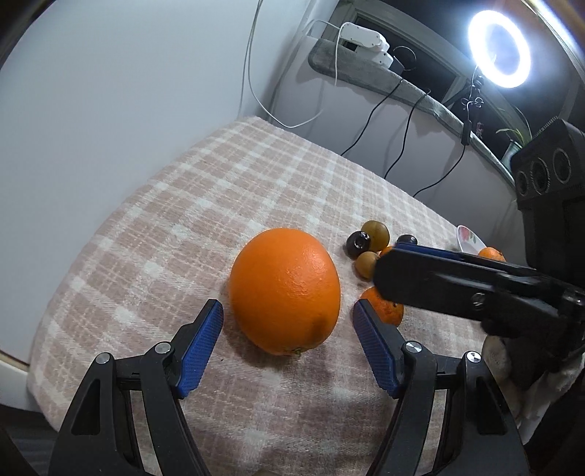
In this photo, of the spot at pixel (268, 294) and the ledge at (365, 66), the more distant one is the ledge at (365, 66).
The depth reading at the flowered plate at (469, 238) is three hundred eighteen millimetres.
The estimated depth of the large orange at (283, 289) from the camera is one hundred three millimetres.
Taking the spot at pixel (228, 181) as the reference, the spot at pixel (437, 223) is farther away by one hundred twenty-nine millimetres.
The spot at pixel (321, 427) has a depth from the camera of one hundred three millimetres.
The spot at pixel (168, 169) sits two hundred three millimetres from the camera.
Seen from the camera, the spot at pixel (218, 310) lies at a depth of one hundred ten millimetres.
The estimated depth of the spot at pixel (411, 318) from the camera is one hundred eighty-five millimetres.
